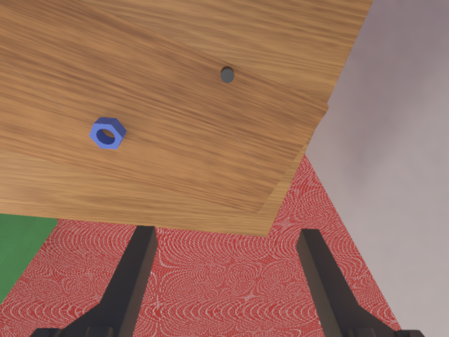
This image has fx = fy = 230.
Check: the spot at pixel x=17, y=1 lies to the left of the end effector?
yes
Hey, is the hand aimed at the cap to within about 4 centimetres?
yes
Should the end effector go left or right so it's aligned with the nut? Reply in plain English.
Aligning the TCP with the nut requires a shift to the left.
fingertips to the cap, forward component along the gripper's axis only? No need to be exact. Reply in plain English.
Moving straight along its axis, the tool tip reaches the level of the cap after 22 centimetres.
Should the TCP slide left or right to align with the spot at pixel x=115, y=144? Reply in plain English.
Relative to the gripper, the spot at pixel x=115, y=144 is on the left.
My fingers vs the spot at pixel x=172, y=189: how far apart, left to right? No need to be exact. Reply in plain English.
Laterally, the spot at pixel x=172, y=189 lies away from the gripper tips by 9 centimetres left.
